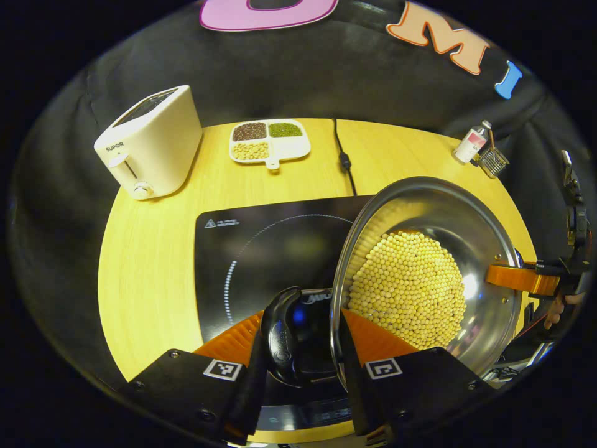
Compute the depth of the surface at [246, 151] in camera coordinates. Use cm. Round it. The surface at [246, 151] is at a depth of 34 cm.
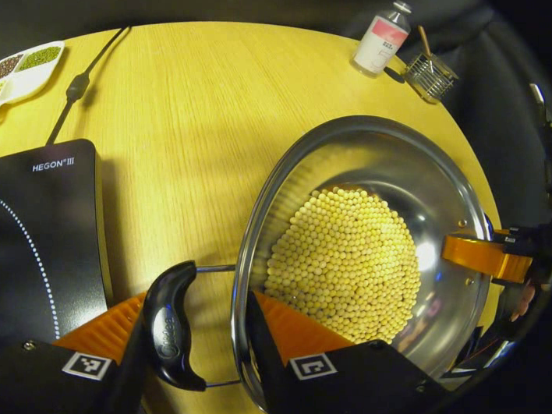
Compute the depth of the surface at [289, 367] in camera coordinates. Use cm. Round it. The surface at [289, 367] is at a depth of 7 cm.
